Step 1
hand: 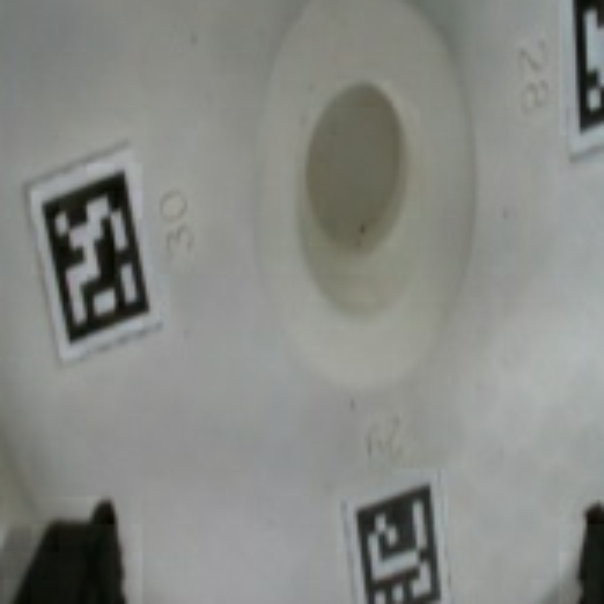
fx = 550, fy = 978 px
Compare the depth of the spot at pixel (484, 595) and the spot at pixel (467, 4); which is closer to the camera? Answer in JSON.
{"value": "spot at pixel (467, 4)"}
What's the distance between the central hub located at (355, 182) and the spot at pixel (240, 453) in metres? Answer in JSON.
{"value_m": 0.049}
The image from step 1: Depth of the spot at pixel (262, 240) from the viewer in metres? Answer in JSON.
{"value_m": 0.131}
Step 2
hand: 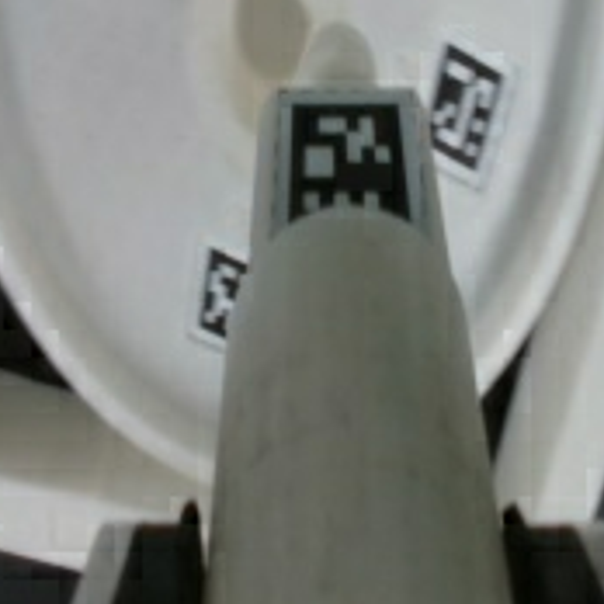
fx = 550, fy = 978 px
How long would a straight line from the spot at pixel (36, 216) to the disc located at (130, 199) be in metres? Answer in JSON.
{"value_m": 0.029}
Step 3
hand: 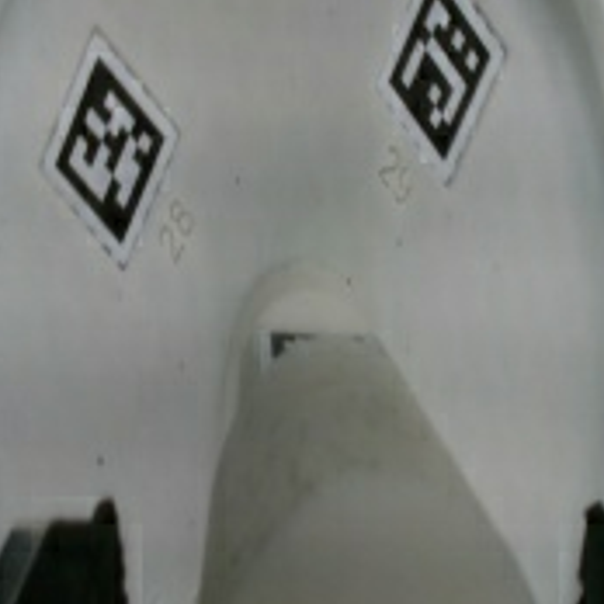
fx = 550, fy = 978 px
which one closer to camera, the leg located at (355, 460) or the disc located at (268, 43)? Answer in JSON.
{"value": "leg"}
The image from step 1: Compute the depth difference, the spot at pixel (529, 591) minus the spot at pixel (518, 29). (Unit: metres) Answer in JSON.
{"value_m": 0.028}
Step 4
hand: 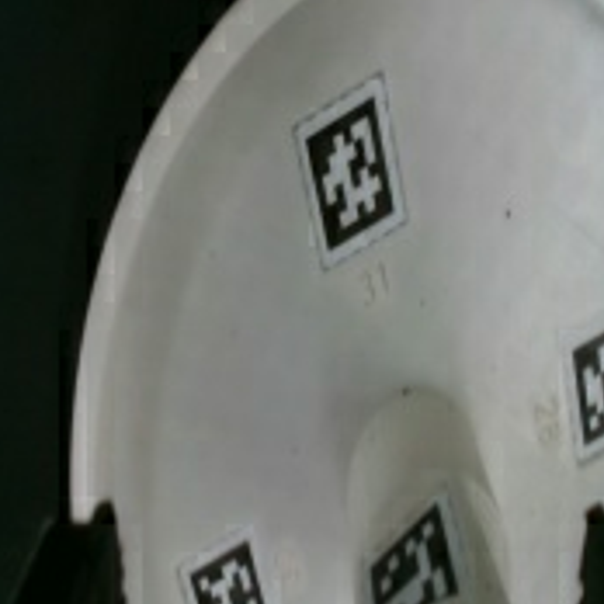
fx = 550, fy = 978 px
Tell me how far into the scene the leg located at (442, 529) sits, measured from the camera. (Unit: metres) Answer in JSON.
{"value_m": 0.135}
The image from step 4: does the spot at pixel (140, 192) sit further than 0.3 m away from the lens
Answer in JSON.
{"value": false}
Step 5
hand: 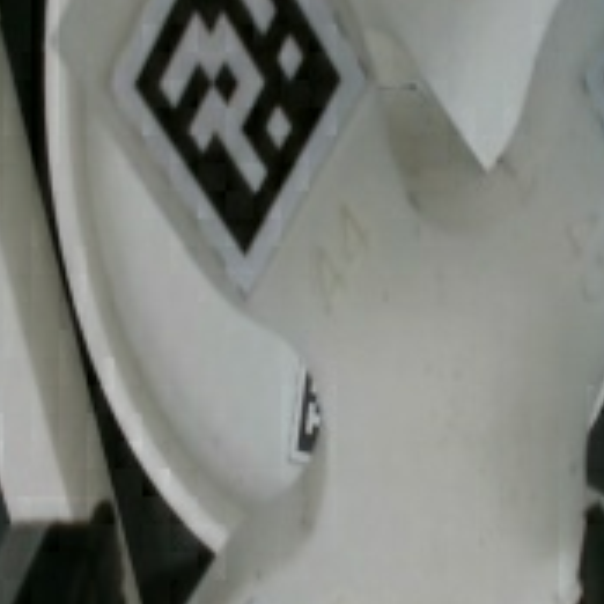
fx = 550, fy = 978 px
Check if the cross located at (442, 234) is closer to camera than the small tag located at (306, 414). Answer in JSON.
{"value": true}
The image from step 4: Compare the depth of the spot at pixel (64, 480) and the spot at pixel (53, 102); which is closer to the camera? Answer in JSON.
{"value": "spot at pixel (53, 102)"}
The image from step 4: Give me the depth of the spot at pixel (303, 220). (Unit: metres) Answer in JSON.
{"value_m": 0.157}
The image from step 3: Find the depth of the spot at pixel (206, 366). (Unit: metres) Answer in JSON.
{"value_m": 0.152}
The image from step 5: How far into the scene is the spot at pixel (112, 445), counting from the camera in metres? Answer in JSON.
{"value_m": 0.219}
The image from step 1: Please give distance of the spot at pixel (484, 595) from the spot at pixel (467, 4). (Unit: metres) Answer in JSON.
{"value_m": 0.088}
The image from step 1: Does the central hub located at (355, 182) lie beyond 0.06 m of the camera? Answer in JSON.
{"value": true}
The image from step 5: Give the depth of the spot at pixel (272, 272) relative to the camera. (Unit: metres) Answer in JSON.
{"value_m": 0.085}
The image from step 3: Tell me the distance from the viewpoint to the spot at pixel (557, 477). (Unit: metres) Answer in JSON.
{"value_m": 0.162}
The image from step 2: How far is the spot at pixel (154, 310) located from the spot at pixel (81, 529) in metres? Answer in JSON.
{"value_m": 0.050}
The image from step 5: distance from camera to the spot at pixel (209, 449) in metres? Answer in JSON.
{"value_m": 0.215}
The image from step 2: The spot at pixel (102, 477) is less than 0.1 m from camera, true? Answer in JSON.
{"value": false}
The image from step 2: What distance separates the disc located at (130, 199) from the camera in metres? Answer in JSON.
{"value_m": 0.184}
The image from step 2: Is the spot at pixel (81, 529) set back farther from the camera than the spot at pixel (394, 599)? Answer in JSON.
{"value": true}
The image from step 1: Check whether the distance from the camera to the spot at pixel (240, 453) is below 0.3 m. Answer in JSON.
{"value": true}
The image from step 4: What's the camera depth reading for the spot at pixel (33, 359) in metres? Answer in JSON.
{"value_m": 0.167}
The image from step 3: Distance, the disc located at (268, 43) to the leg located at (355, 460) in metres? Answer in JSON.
{"value_m": 0.097}
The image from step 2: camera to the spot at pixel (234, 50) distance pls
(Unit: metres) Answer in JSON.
{"value_m": 0.154}
